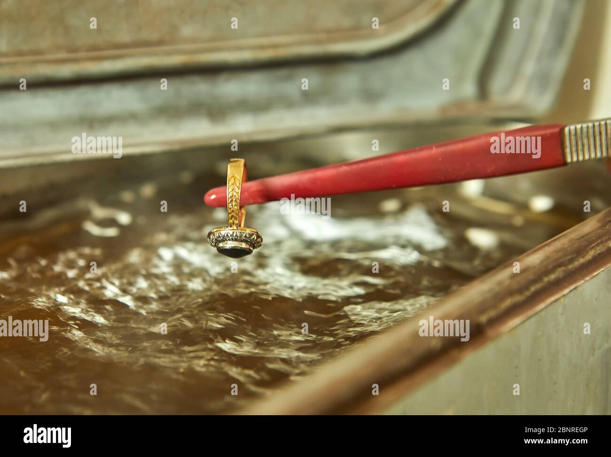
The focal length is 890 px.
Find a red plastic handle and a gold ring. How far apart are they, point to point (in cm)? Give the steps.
Red plastic handle: at (414, 168), depth ≈ 23.4 cm
Gold ring: at (236, 216), depth ≈ 23.0 cm
Gap across the image ≈ 4.9 cm
Depth gap = 23.4 − 23.0 = 0.4 cm
Total distance = √(gap across the image² + depth gap²) = √(4.9² + 0.4²) = 4.9 cm
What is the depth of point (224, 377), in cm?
20.4
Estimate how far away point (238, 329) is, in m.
0.225
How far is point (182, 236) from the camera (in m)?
0.288
